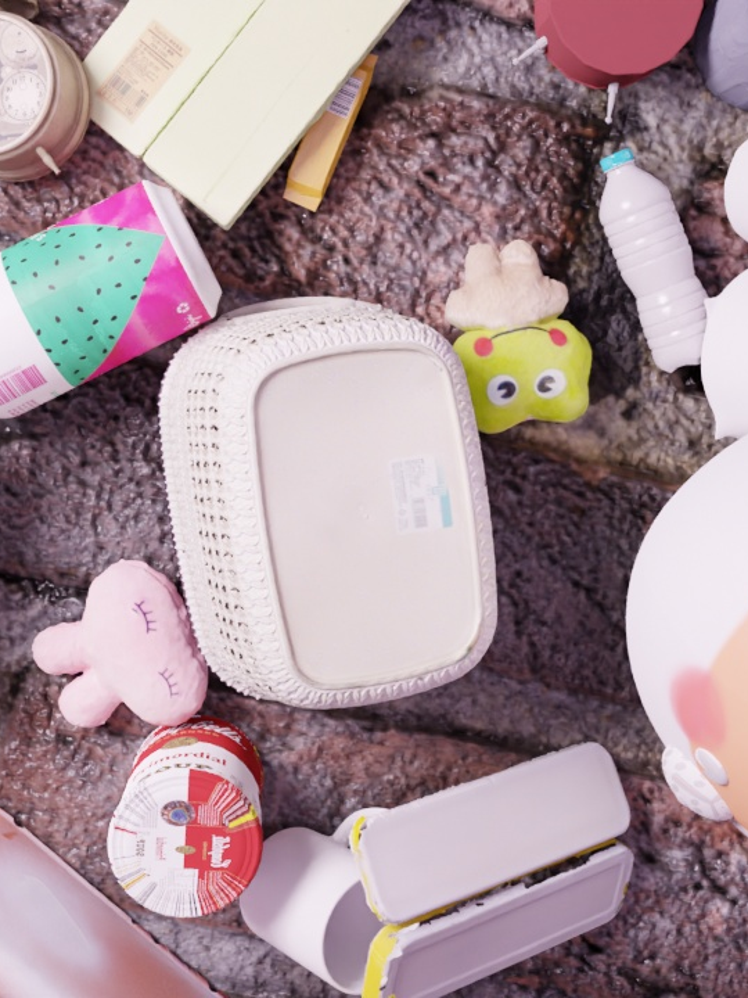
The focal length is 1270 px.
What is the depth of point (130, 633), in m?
0.767
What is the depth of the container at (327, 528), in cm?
74.0
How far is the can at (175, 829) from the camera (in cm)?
76.9
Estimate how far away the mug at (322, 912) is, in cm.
78.8
